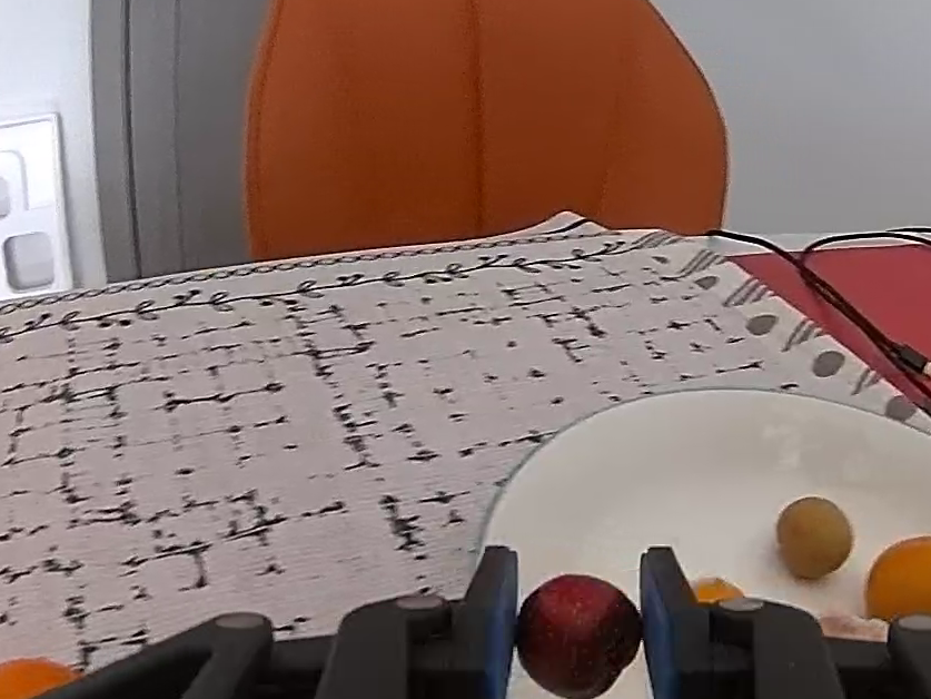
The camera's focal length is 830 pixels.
Operator: Using a camera frame where z increases straight out from the lens, is the z value of the small dark red fruit at x=576, y=634 smaller than that of the brownish-green round fruit at x=812, y=535?
Robot: yes
Operator: In a swap of the brownish-green round fruit at x=812, y=535 and the small dark red fruit at x=576, y=634, is the brownish-green round fruit at x=812, y=535's trip across the image toward the right or left?
Robot: left
Operator: Would turning the camera right reduce the error in centring the patterned white cloth at x=145, y=427?
Robot: no
Operator: Seen from the camera, which direction should I sweep my arm to get from the brownish-green round fruit at x=812, y=535 over to the small dark red fruit at x=576, y=634: left or right?
Robot: left
